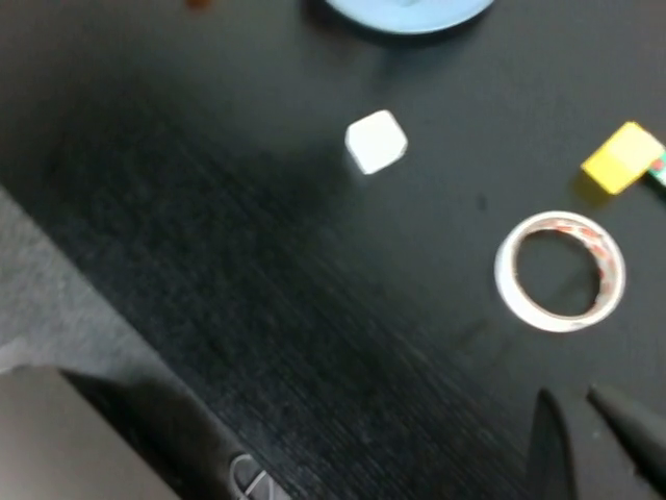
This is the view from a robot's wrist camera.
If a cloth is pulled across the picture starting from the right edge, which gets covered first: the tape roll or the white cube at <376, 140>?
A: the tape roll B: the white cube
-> A: the tape roll
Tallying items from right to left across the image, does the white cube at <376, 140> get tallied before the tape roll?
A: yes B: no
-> B: no
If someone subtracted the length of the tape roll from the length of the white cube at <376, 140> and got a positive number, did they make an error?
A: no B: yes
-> B: yes
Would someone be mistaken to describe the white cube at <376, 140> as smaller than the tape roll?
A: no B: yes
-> A: no
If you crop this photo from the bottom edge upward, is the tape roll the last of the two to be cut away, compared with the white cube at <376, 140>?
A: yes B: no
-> B: no
